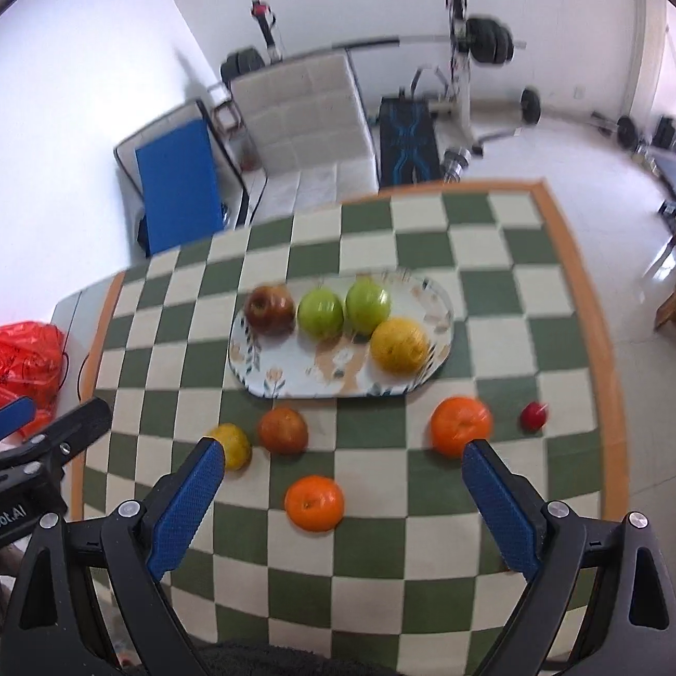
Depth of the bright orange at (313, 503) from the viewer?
0.287 metres
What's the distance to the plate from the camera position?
0.389 metres
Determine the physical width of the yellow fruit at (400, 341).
0.058 metres
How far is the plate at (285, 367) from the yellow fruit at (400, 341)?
0.153 metres
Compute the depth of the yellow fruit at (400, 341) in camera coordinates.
0.306 metres
